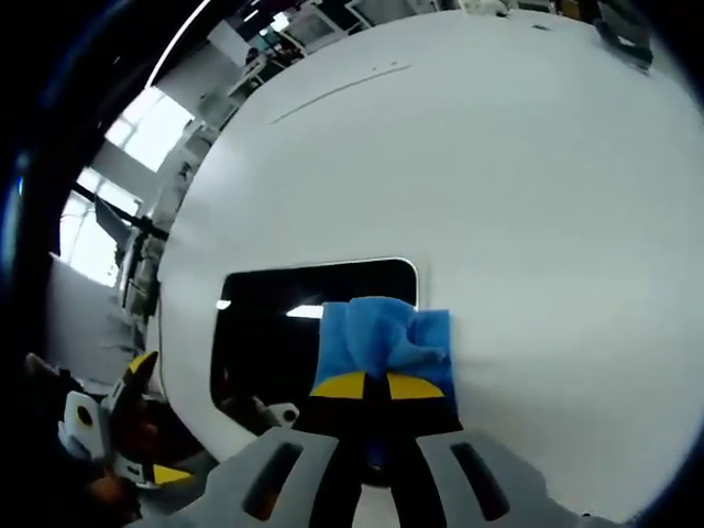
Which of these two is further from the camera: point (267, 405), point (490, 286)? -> point (267, 405)
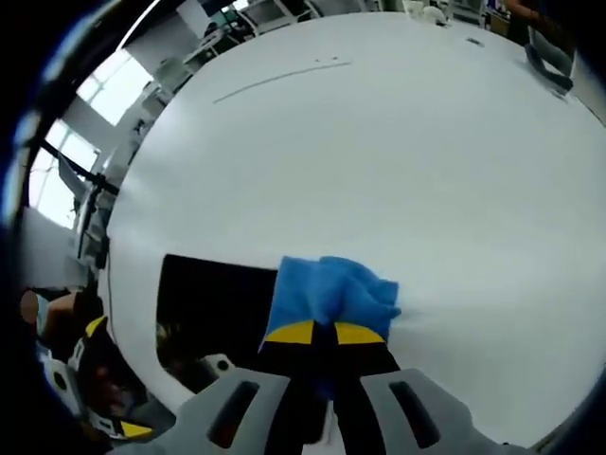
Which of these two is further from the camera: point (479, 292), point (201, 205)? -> point (201, 205)
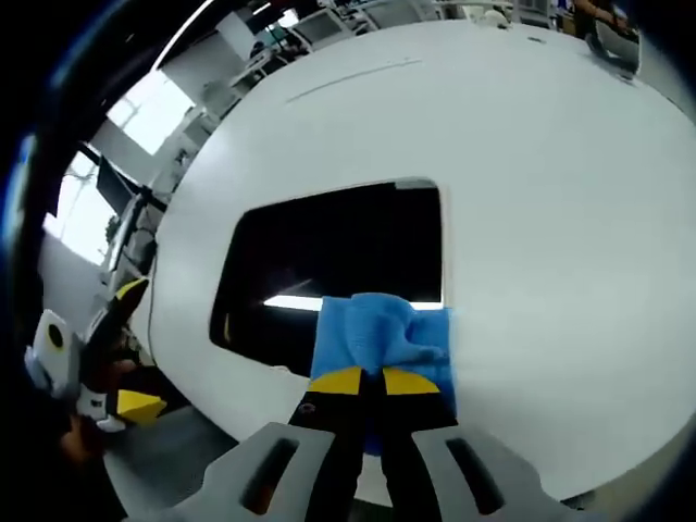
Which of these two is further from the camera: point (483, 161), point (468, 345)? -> point (483, 161)
